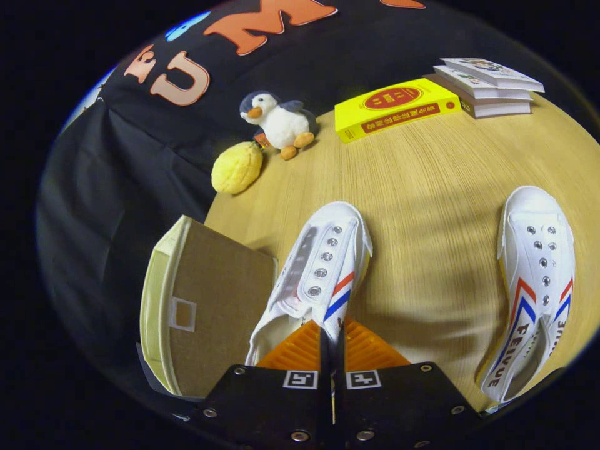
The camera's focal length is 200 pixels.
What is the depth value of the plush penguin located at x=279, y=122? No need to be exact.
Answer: 44 centimetres
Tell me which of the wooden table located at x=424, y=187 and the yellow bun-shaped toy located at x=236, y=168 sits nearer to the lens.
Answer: The wooden table
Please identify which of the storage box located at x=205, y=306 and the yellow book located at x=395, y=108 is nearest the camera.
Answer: The storage box
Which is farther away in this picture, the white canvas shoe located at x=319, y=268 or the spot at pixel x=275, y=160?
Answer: The spot at pixel x=275, y=160
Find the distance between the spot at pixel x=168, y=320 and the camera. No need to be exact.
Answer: 16 centimetres
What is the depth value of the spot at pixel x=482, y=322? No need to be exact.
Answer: 11 centimetres
